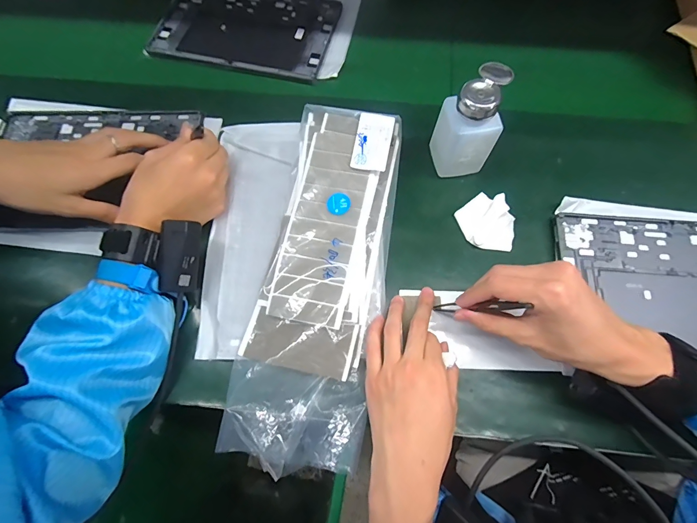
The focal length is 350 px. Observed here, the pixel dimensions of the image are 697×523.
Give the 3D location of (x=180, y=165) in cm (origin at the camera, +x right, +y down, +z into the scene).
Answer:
(-16.6, -9.4, 34.5)

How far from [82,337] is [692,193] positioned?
662 mm

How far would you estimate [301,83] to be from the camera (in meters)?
0.486

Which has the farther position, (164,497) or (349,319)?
(164,497)

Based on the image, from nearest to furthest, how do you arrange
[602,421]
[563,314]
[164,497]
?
[563,314]
[602,421]
[164,497]

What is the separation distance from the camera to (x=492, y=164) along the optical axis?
43.4 cm

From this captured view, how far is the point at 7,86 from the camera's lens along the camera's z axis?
475 millimetres

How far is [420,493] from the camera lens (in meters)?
0.269

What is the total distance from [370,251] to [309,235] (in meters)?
0.067

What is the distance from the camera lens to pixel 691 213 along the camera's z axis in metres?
0.403

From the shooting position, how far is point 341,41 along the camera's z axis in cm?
51.6

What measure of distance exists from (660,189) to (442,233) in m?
0.271

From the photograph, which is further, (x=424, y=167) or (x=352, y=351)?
(x=424, y=167)

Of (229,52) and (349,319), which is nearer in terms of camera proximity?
(349,319)

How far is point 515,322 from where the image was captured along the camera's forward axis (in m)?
0.299

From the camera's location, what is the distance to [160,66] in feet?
1.643

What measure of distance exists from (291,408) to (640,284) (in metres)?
0.388

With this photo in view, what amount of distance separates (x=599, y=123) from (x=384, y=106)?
0.280 m

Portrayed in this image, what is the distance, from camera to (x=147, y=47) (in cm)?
51.0

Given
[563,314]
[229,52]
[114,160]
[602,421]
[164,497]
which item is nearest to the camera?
[563,314]

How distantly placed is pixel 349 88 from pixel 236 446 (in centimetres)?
45.1

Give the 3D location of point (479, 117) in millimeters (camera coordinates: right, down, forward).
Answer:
(129, -142, 347)

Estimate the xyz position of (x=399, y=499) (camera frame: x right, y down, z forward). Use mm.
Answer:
(39, 183, 269)
